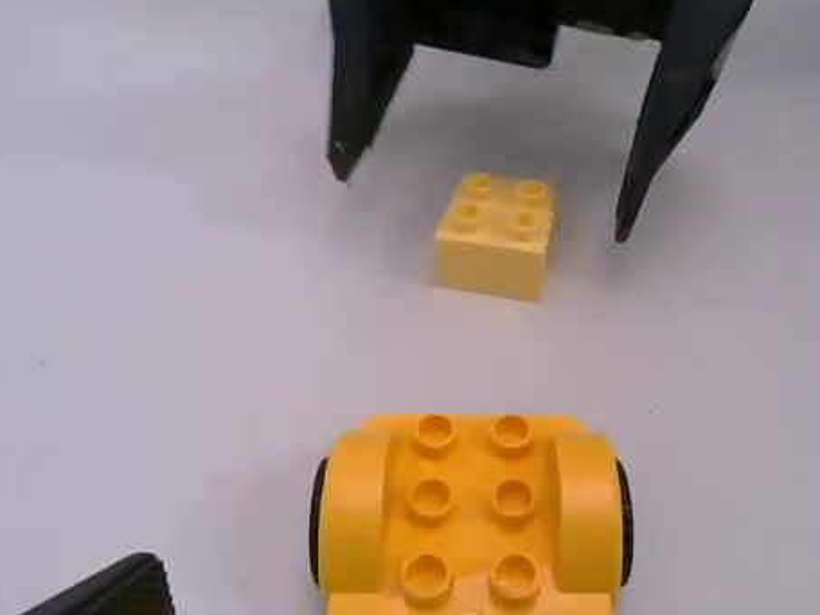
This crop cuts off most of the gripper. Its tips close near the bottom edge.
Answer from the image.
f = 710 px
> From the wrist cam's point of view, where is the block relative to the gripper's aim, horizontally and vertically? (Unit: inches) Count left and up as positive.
[0.1, 0.3]
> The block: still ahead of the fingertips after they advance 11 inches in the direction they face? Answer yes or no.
No
